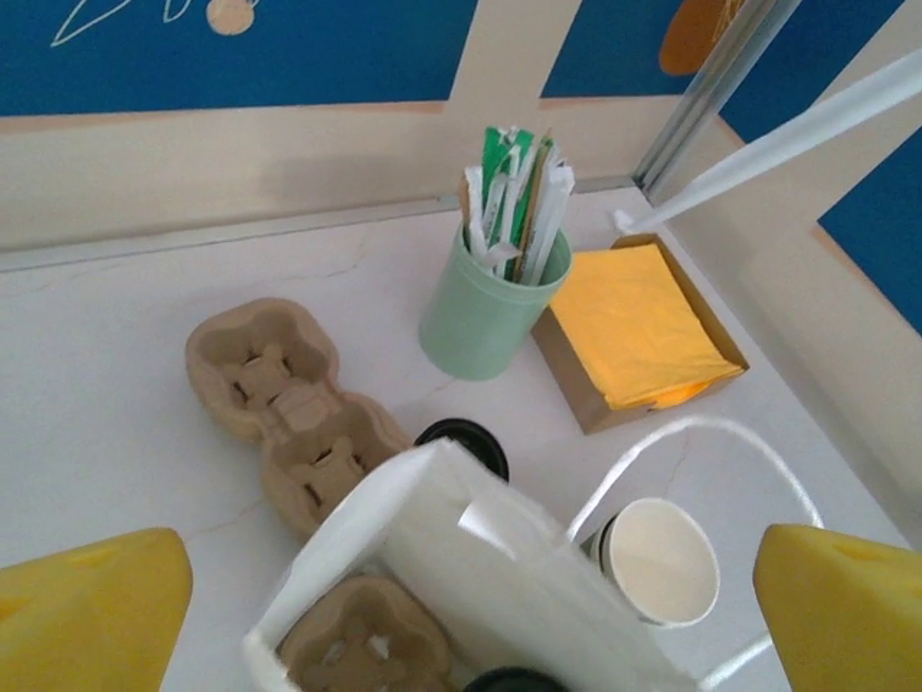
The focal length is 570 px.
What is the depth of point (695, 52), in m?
0.731
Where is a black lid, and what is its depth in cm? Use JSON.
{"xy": [468, 433], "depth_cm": 50.5}
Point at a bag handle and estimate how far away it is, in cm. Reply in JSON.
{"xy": [757, 440], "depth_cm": 65.3}
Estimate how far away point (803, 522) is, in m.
0.610
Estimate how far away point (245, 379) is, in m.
0.479
